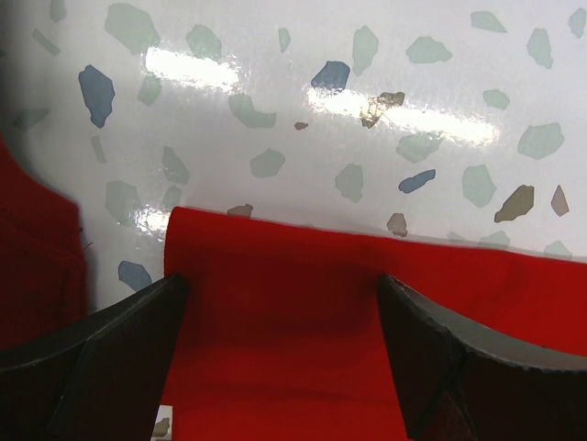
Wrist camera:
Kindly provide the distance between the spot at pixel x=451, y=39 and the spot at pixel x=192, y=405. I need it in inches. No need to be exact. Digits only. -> 8
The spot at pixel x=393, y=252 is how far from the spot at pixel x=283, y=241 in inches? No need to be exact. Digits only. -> 2
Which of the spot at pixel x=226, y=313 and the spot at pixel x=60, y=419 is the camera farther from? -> spot at pixel x=226, y=313
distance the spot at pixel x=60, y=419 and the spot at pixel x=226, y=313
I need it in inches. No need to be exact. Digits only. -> 3
